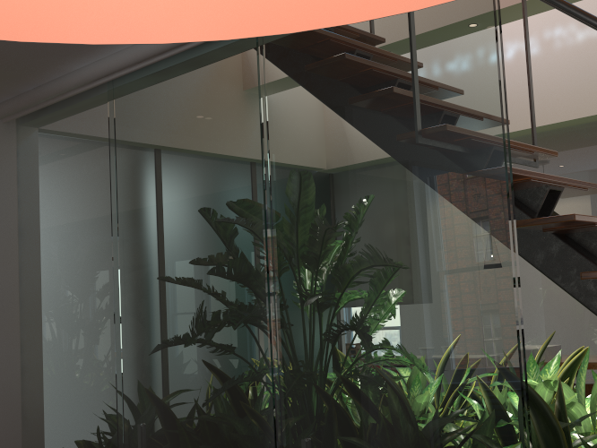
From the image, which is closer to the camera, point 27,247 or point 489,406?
point 489,406

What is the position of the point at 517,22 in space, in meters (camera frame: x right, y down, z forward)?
(1.30, -1.19, 4.65)

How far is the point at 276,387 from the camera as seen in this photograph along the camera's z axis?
103 inches

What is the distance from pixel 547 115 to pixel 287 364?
8.61ft

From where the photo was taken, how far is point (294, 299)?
8.49 ft

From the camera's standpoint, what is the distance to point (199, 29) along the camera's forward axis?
0.93 feet

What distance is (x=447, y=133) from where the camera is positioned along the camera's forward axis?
7.21 ft

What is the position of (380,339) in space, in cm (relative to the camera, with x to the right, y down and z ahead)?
(24, 34, 233)

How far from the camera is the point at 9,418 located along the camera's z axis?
12.6ft

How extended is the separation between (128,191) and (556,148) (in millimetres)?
2589

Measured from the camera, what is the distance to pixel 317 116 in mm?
2546

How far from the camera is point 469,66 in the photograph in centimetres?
216

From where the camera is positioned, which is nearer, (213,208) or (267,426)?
(267,426)

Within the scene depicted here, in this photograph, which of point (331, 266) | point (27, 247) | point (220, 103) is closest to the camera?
point (331, 266)

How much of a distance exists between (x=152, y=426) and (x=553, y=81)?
2.92 metres

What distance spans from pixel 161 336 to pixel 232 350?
0.41 m

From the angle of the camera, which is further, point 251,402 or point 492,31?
point 251,402

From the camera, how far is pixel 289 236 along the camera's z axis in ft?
8.58

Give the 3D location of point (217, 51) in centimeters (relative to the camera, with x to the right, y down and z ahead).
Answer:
(-29, -62, 291)

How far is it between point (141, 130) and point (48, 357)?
1216 millimetres

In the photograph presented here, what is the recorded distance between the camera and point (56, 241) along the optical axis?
3711 mm

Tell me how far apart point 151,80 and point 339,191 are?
3.63ft

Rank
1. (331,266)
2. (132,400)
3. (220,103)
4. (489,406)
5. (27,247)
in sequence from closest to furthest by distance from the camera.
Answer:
(489,406) < (331,266) < (220,103) < (132,400) < (27,247)
